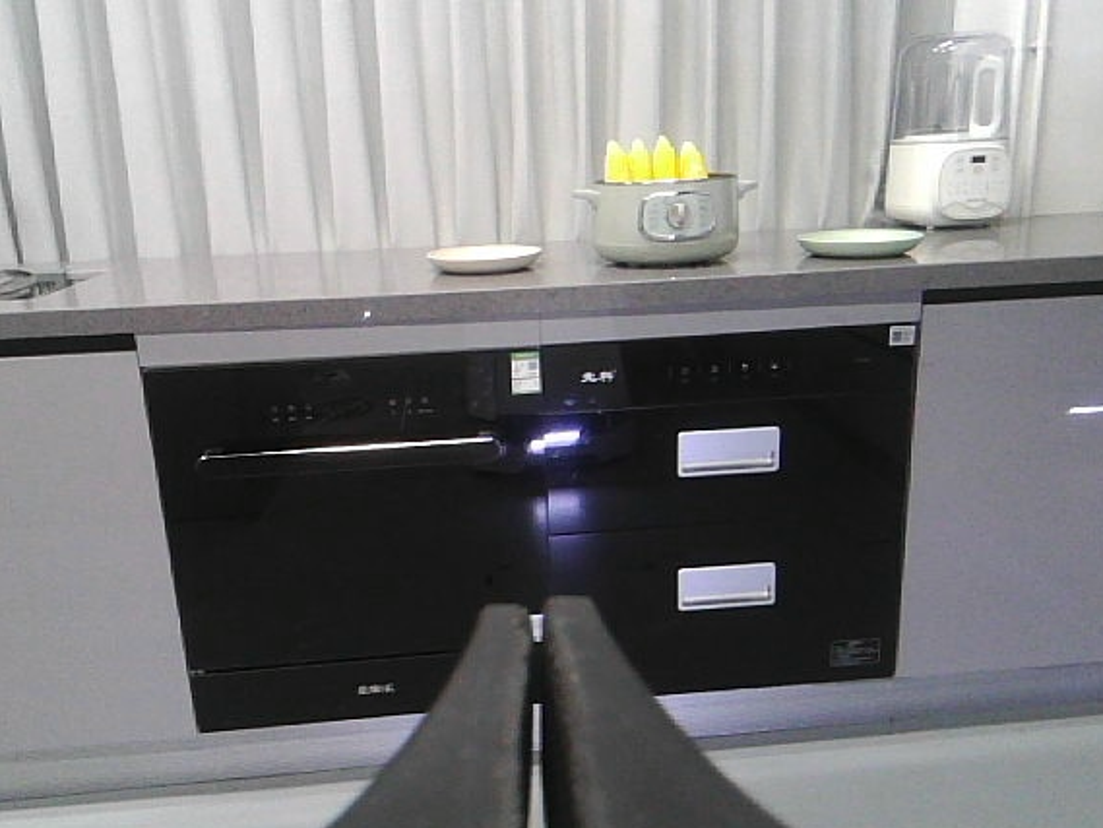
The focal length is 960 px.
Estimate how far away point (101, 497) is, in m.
1.45
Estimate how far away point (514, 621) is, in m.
0.12
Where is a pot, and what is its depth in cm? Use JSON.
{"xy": [646, 222], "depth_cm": 149.9}
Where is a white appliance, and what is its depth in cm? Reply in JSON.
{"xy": [948, 163], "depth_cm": 183.0}
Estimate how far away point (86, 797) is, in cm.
161.4
